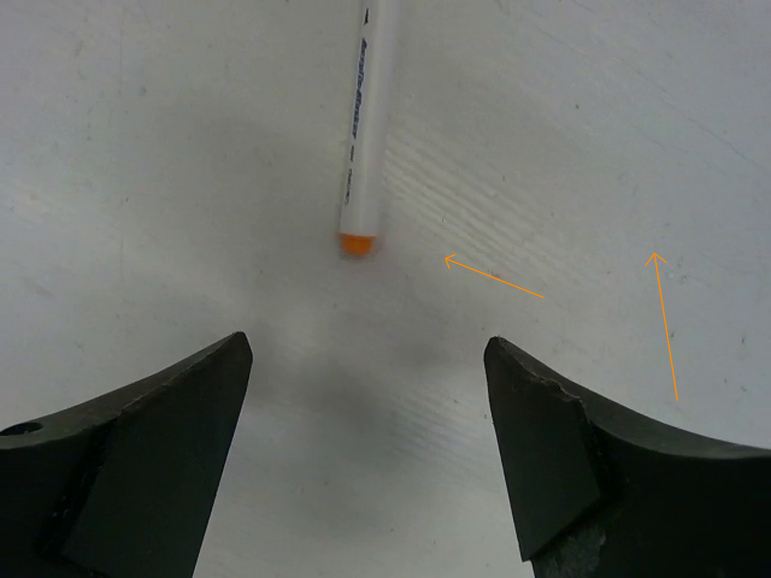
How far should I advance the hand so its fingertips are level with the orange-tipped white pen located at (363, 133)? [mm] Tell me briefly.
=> Around 64 mm forward.
